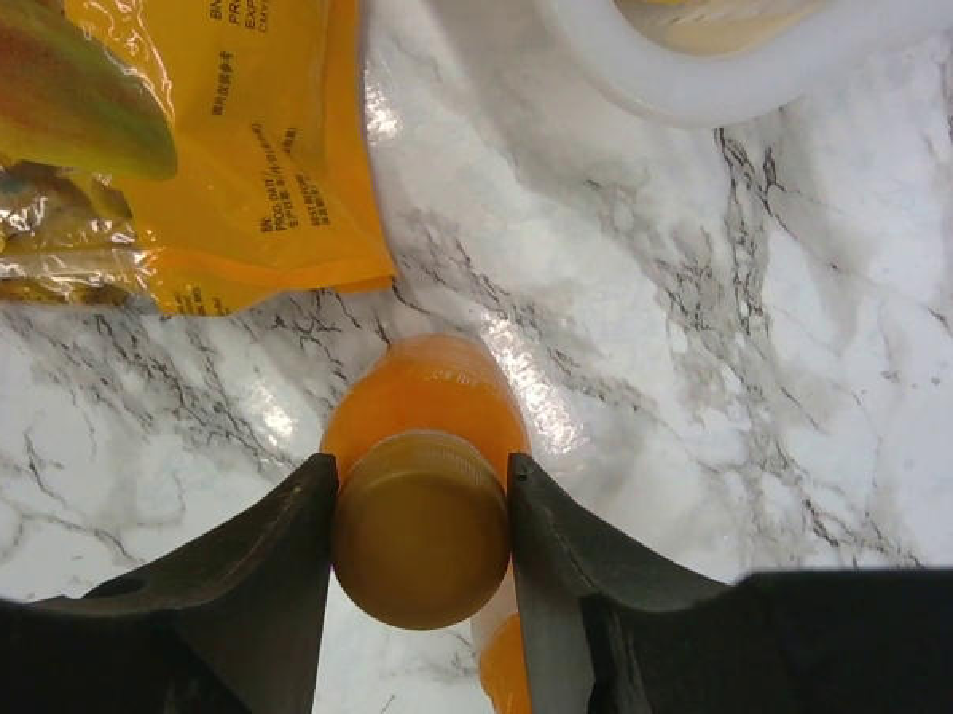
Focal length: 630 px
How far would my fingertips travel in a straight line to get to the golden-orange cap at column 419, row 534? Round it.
approx. 1 inch
